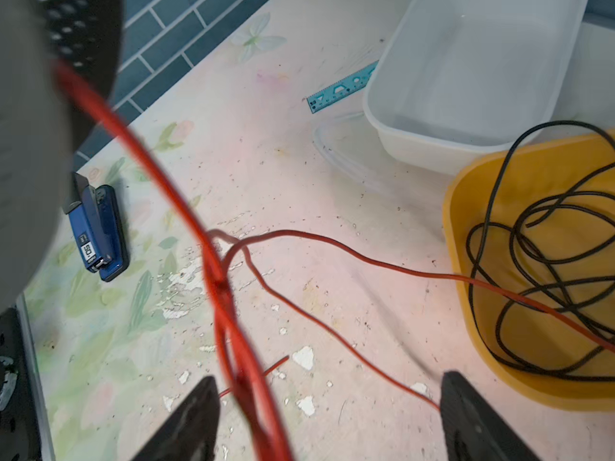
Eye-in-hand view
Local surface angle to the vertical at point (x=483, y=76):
88°
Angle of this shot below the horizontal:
58°
